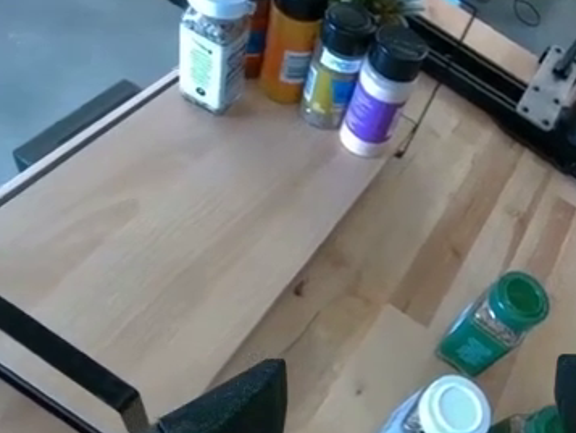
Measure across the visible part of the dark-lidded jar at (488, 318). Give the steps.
Physical span ≈ 4.4 cm
Endpoints: (474, 303), (513, 346)
Span in the image = √((513 - 474)² + (346 - 303)²) = 58 px
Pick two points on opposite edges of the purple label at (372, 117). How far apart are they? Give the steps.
Physical span ≈ 4.2 cm
Endpoints: (348, 106), (392, 127)
Span in the image = √((392 - 348)² + (127 - 106)²) = 49 px
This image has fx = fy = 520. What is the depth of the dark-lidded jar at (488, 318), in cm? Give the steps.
Distance = focal length · physical span / span in the image = 520 · 4.4 / 58 = 39.4 cm
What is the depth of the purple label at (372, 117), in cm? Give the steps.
Distance = focal length · physical span / span in the image = 520 · 4.2 / 49 = 44.6 cm
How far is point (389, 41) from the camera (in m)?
0.409
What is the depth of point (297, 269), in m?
0.415
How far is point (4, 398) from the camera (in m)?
0.351
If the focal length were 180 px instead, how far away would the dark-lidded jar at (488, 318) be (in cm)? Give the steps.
Distance = focal length · physical span / span in the image = 180 · 4.4 / 58 = 13.7 cm
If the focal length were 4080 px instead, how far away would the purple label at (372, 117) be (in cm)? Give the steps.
Distance = focal length · physical span / span in the image = 4080 · 4.2 / 49 = 349.7 cm
